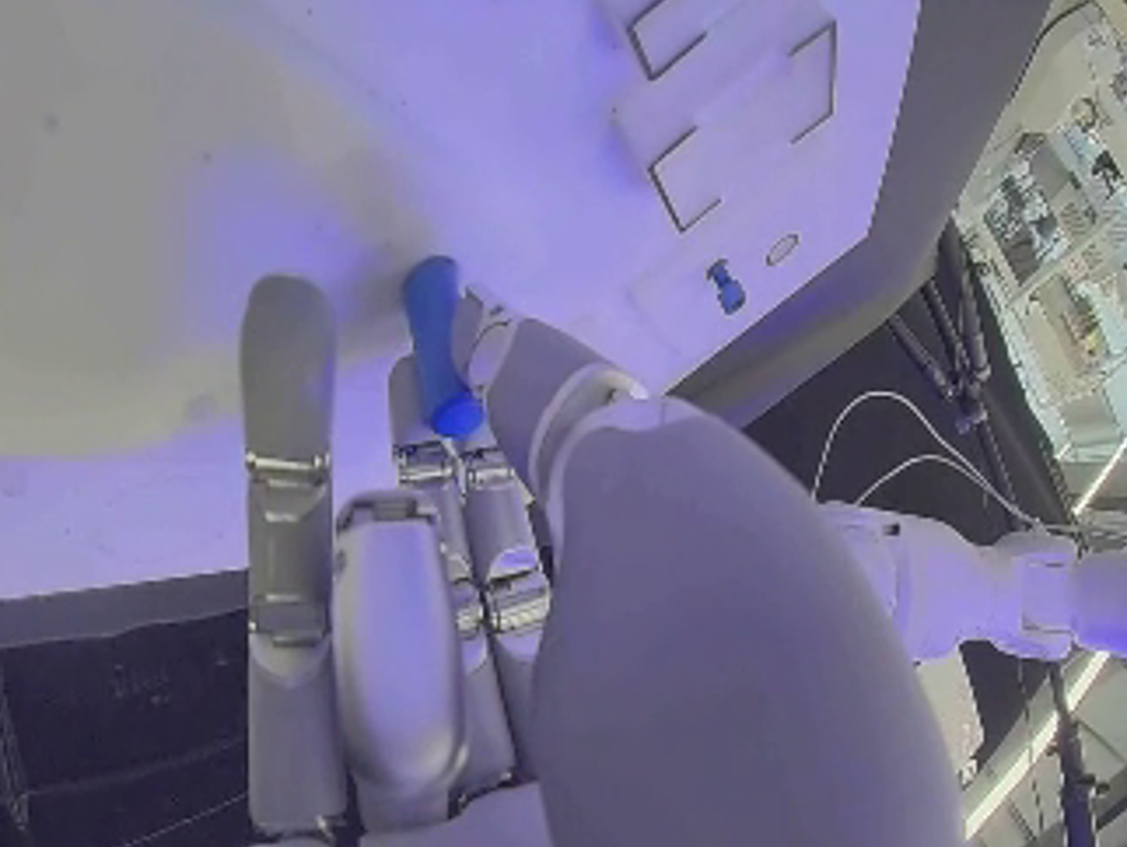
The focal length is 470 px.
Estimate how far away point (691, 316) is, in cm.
26.6
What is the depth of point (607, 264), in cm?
18.3
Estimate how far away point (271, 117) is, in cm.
7.2
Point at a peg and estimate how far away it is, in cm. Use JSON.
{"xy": [435, 302], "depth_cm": 12.2}
